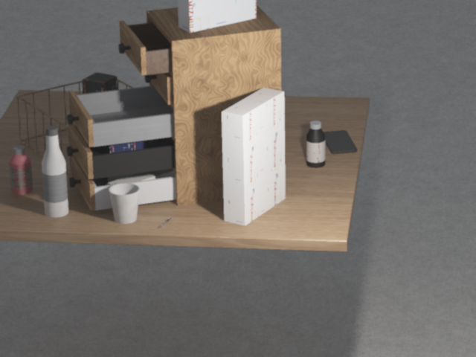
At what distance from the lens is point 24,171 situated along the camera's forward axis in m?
5.074

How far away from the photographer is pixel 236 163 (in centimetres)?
483.2

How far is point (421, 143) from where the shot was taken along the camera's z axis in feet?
23.387

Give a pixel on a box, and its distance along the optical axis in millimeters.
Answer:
[253, 155], 4855 millimeters

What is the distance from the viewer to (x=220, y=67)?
16.078 feet

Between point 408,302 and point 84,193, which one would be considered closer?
point 84,193

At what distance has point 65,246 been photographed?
636.2 centimetres

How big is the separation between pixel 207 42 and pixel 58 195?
0.539 m

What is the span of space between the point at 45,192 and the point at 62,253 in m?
1.387

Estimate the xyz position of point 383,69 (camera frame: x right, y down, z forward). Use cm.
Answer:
(58.2, -43.6, 786.4)

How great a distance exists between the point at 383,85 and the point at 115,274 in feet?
6.311

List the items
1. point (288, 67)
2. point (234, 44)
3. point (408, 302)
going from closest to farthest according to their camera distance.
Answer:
point (234, 44) → point (408, 302) → point (288, 67)

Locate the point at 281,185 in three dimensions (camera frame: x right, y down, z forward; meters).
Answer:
(0.111, 0.018, 5.006)

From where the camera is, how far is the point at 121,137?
491.3 cm

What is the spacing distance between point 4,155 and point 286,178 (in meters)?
0.788

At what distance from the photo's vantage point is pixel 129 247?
634.7 centimetres

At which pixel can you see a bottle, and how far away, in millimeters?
[54,176], 4914 millimeters

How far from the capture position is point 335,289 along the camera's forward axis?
237.47 inches

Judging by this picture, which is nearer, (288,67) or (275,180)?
(275,180)
